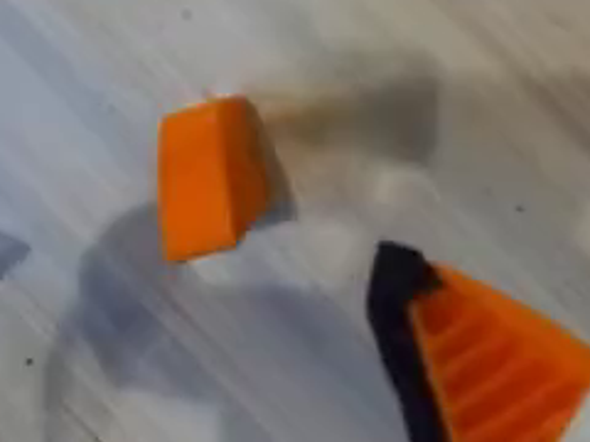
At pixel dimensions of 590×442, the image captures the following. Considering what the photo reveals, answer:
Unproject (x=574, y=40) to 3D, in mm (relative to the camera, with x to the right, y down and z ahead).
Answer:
(86, -57, 303)

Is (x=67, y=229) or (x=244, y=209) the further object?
(x=67, y=229)

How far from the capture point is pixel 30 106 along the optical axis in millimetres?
320

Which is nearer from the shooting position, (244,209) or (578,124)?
(244,209)

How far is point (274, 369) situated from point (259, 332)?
0.048ft

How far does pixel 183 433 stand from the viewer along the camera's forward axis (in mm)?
334

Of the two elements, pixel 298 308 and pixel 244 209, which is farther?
pixel 298 308

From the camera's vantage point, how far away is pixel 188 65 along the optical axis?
1.028ft

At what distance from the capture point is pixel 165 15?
0.311 meters

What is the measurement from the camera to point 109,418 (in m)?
0.336

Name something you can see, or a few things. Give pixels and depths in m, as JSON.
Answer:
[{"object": "wedge", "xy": [210, 178], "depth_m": 0.239}]

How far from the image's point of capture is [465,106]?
0.308 metres

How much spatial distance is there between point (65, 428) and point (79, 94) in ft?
0.423

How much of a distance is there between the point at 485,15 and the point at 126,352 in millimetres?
171

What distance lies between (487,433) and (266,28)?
0.587 ft

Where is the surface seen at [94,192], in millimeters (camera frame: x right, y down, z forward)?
(-73, -10, 323)

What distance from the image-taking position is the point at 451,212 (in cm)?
31.4

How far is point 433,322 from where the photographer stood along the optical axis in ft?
0.611
